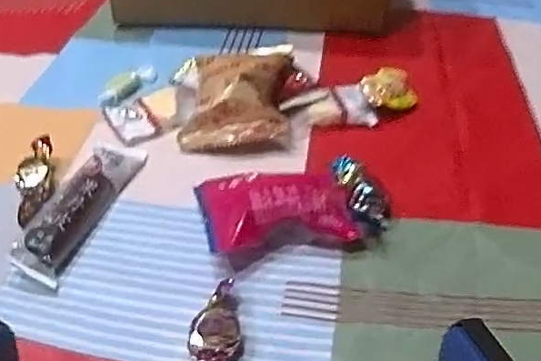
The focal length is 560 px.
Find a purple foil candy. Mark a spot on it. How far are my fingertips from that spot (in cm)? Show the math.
Where the fingertips would meet: pixel (233, 314), depth ≈ 12.9 cm
Purple foil candy: pixel (218, 335), depth ≈ 22.7 cm
Forward = object depth - fingertip depth = 22.7 - 12.9 = 9.8 cm
Right of the fingertips ≈ -0.5 cm
Down from the fingertips ≈ 3.7 cm
Straight-line distance = √(forward² + right² + down²) = √(9.8² + (-0.5)² + 3.7²) = 10.5 cm
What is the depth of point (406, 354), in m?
0.230
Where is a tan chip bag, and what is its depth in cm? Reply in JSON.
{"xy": [230, 104], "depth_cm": 32.7}
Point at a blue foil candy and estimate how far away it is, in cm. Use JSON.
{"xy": [361, 195], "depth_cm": 28.3}
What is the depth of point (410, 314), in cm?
24.5
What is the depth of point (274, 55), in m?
0.352
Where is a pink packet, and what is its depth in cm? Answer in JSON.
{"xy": [275, 213], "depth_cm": 26.7}
